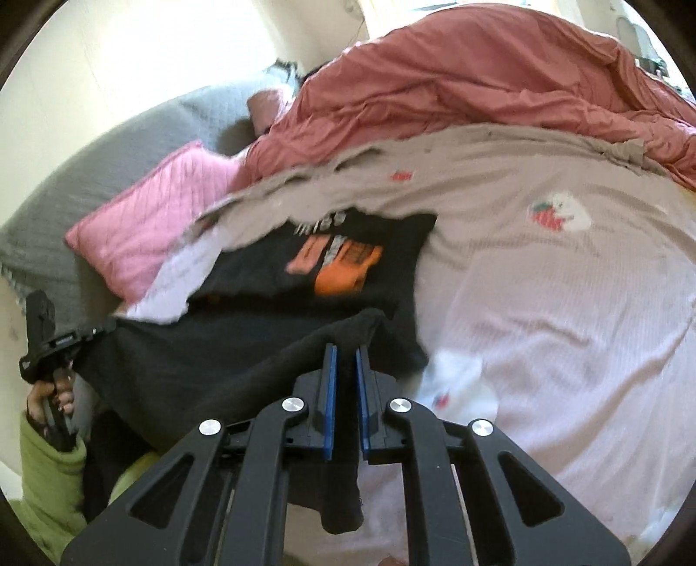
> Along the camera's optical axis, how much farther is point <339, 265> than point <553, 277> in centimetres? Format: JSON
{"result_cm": 12.1}
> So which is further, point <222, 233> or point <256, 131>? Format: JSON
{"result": "point <256, 131>"}
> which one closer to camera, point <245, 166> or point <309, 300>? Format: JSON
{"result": "point <309, 300>"}
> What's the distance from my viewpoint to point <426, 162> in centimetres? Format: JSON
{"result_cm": 48.7}
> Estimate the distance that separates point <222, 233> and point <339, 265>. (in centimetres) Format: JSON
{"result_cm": 47.1}
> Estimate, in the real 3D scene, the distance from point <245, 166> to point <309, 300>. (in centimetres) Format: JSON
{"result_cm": 85.0}
